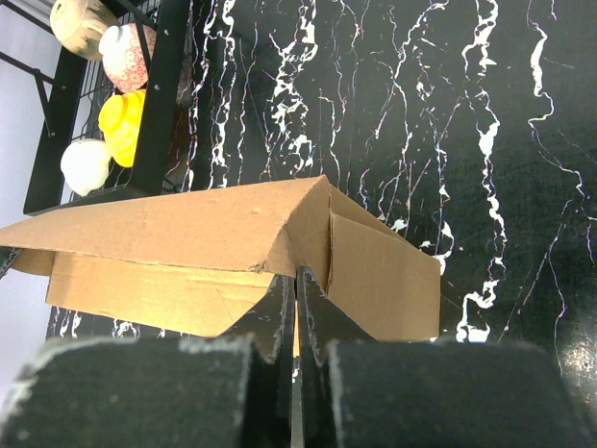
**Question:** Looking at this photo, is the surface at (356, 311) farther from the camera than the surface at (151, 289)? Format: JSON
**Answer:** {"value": false}

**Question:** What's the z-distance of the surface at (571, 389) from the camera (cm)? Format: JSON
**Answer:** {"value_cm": 24.1}

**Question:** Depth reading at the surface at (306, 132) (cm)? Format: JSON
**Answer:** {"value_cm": 41.3}

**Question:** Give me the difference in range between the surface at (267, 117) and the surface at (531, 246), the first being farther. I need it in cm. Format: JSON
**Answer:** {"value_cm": 18.1}

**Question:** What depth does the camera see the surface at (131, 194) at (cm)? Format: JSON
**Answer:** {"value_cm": 48.8}

